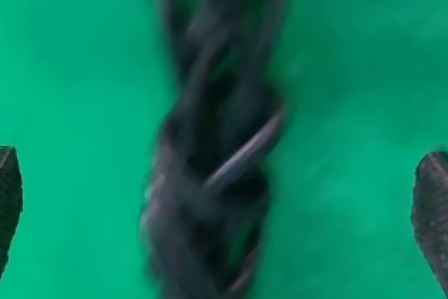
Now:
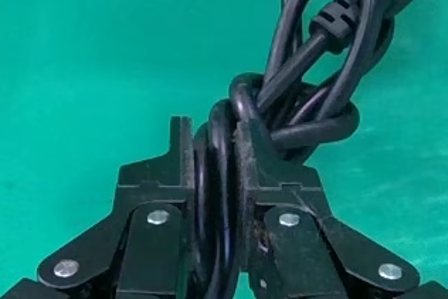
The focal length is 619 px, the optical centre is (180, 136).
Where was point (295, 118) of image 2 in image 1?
moved
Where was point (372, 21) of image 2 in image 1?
moved
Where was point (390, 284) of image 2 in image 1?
on the gripper
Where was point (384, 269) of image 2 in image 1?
on the gripper
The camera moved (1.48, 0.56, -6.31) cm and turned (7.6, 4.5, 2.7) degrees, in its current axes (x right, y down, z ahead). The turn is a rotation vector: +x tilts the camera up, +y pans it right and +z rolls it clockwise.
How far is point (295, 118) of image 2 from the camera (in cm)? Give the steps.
In image 1: it moved, so can't triangulate
Estimated depth ≈ 17.4 cm
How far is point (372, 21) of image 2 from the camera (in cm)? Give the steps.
In image 1: it moved, so can't triangulate
Estimated depth ≈ 16.4 cm
